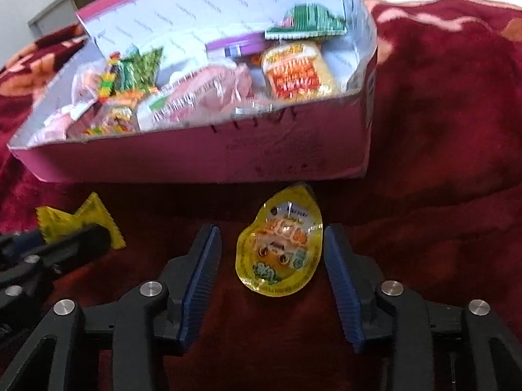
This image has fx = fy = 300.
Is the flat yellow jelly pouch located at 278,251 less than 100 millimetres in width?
Yes.
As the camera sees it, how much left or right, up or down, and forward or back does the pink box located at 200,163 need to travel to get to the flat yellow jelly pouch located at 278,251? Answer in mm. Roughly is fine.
right by 39, then down by 36, then back by 28
